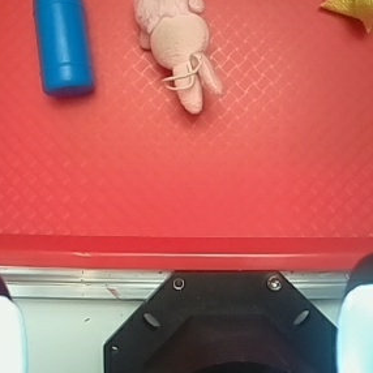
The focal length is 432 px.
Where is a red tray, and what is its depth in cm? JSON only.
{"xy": [161, 200], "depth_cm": 28.9}
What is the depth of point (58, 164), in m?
0.29
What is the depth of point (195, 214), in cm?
28.8
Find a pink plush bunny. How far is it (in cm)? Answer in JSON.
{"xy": [174, 33], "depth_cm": 25.7}
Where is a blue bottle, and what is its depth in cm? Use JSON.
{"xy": [62, 33], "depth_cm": 27.1}
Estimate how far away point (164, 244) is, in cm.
28.2
